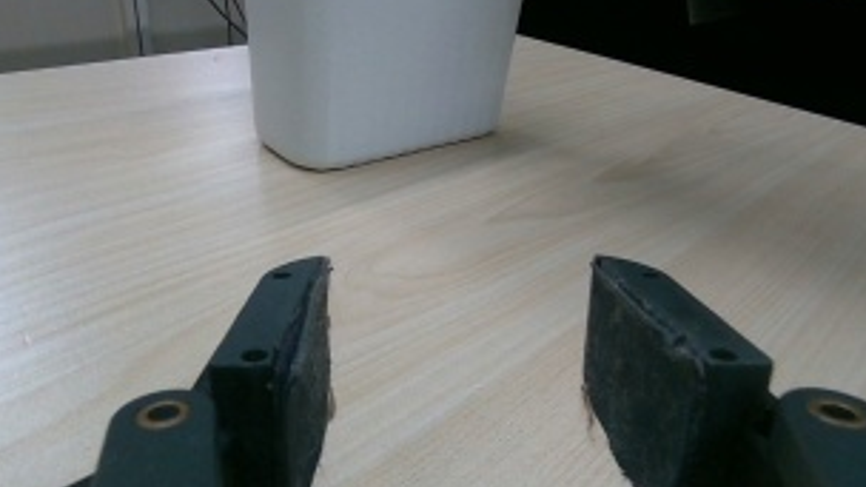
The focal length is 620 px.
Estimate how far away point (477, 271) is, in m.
0.246
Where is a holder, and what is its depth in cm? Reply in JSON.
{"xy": [383, 38], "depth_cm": 29.1}
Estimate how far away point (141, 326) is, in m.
0.201
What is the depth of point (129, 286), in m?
0.218
